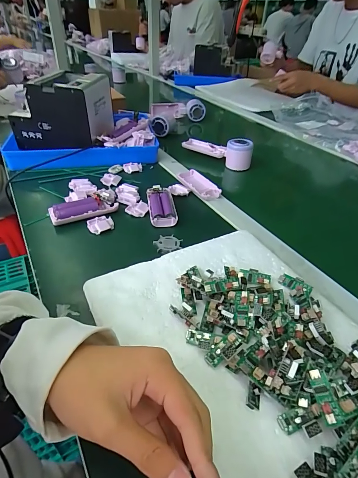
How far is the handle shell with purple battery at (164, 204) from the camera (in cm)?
50.5
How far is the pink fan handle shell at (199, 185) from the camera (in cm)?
57.6
